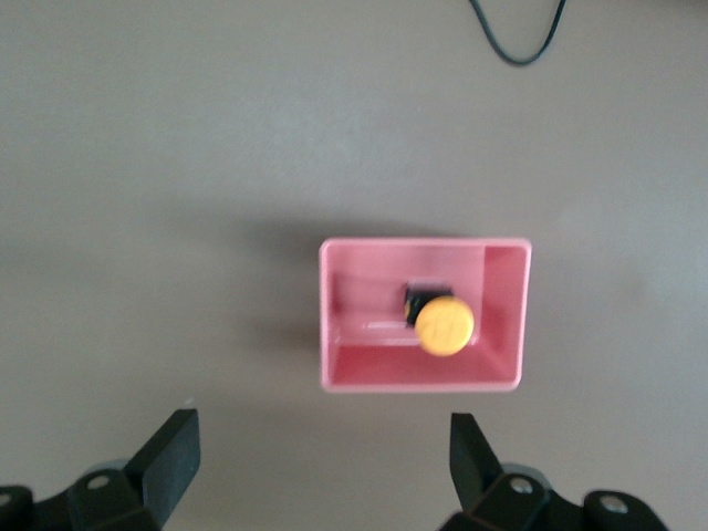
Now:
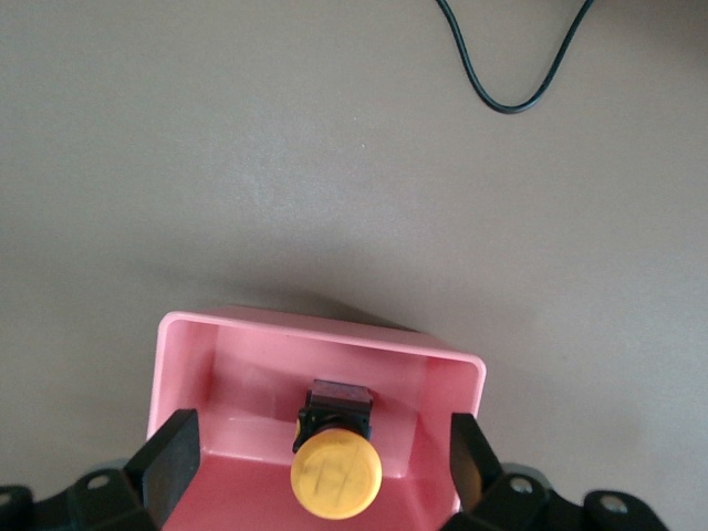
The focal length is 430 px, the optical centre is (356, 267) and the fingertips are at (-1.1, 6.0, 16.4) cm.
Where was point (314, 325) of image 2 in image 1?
[408, 237]
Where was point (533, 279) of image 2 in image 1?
[555, 188]
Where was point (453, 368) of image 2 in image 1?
[506, 255]
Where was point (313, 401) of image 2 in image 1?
[413, 292]
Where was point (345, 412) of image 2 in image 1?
[438, 293]
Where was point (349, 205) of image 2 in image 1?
[415, 153]
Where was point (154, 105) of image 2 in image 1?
[265, 102]
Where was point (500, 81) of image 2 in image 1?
[514, 41]
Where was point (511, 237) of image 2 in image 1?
[535, 159]
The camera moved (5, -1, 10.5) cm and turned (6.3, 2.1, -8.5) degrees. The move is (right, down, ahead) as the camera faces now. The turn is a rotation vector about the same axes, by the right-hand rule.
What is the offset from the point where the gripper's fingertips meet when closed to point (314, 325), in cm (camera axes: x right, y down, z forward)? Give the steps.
In image 1: (408, 237)
Lens distortion: small
With the camera's turn undone = (408, 237) rotated by (-6.3, -2.1, 8.5) degrees = (392, 291)
Parallax in x = 392 - 314 = 78 px
Pixels from centre = 392 - 356 = 36 px
Depth = (focal length × move right - pixels from centre × move ahead) / parallax = (430 × 5 - 36 × 10.5) / 78 = (2150 - 378) / 78 = 1772 / 78 = 22.7 cm
Right of the camera = (x - centre x) × depth / focal length = (314 - 356) × 22.7 / 430 = -2.2 cm
Down from the camera = (y - centre y) × depth / focal length = (325 - 267) × 22.7 / 430 = 3.1 cm
From the fingertips = (right, down, depth) - fingertips = (-2.2, 3.1, 22.7) - (-1.1, 6.0, 16.4) = (-1.1, -2.9, 6.3) cm
Would closing now pinch that exact spot? no
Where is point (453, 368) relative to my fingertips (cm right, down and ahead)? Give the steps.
In image 1: (506, 255)
Lens distortion: small
With the camera's turn undone = (506, 255) rotated by (-6.3, -2.1, 8.5) degrees = (486, 323)
Parallax in y = 323 - 368 = -45 px
Pixels from centre = 323 - 267 = 56 px
Depth = (focal length × move down - pixels from centre × move ahead) / parallax = (430 × (-1) - 56 × 10.5) / (-45) = (-430 - 588) / (-45) = -1018 / (-45) = 22.6 cm
Right of the camera = (x - centre x) × depth / focal length = (453 - 356) × 22.6 / 430 = 5.1 cm
Down from the camera = (y - centre y) × depth / focal length = (368 - 267) × 22.6 / 430 = 5.3 cm
From the fingertips = (right, down, depth) - fingertips = (5.1, 5.3, 22.6) - (-1.1, 6.0, 16.4) = (6.2, -0.7, 6.2) cm
Would closing now pinch that exact spot? no
